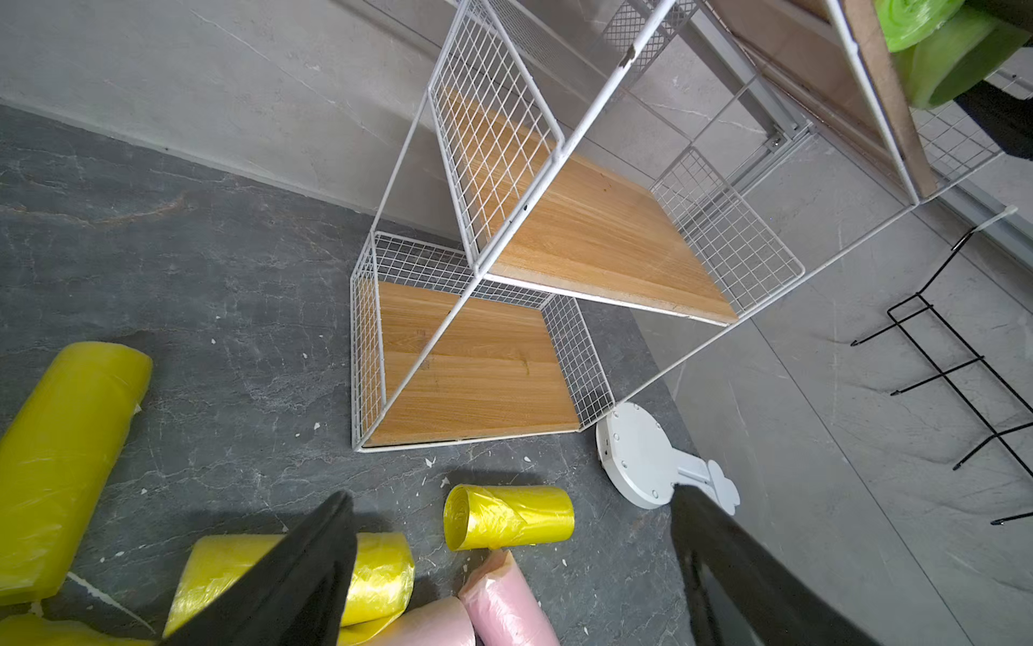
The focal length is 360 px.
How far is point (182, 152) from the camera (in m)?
0.409
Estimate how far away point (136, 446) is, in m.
0.259
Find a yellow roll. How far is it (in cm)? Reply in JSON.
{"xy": [508, 517], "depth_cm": 32.9}
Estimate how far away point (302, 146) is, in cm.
46.0
